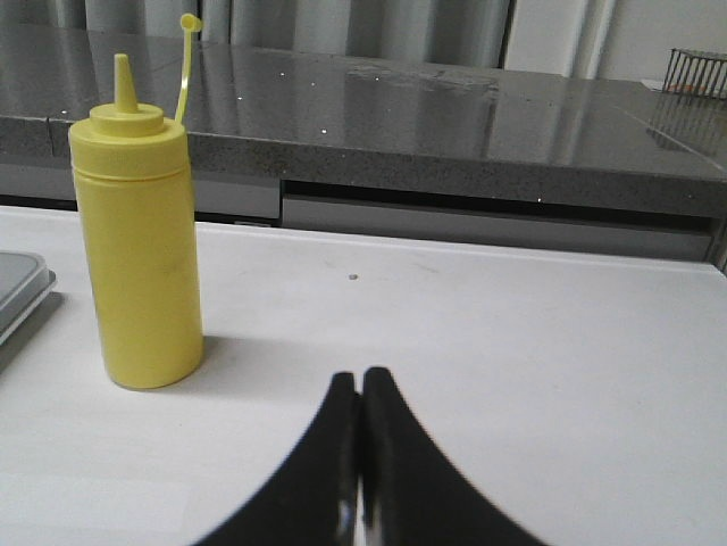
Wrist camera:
**Question:** What distance is pixel x=210, y=505 from the camera at, in millimeters?
**Answer:** 289 millimetres.

**Question:** depth from camera for pixel x=503, y=337
(Unit: millimeters)
**Answer:** 445 millimetres.

**Question:** What distance is pixel x=454, y=279 from the camera at, in millimeters?
**Answer:** 524 millimetres.

